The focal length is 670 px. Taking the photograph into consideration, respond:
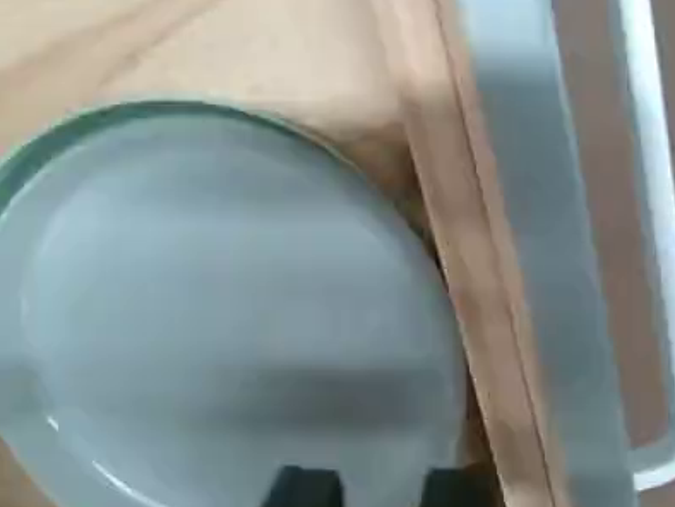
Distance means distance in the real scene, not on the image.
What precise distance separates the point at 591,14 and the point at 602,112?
5.9 centimetres

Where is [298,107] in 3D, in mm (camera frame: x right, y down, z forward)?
(-13, -52, 246)

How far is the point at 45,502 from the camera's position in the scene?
30.8cm

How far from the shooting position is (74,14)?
0.804 ft

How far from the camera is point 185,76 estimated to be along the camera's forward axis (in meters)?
0.247

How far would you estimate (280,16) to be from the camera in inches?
9.38

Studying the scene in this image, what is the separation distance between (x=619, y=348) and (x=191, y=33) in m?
0.359

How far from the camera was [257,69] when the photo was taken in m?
0.244

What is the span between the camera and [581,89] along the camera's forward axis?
15.85 inches

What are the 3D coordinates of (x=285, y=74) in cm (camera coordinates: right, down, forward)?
(-1.8, -6.3, 24.3)

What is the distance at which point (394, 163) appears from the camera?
246 mm

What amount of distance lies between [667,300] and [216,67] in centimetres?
17.1

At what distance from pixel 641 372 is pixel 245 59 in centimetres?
36.9

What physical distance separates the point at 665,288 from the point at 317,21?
0.481ft

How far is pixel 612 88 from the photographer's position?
0.400 metres

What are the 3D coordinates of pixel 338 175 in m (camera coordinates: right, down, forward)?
(0.001, -0.026, 0.229)

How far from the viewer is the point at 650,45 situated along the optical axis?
0.529 ft
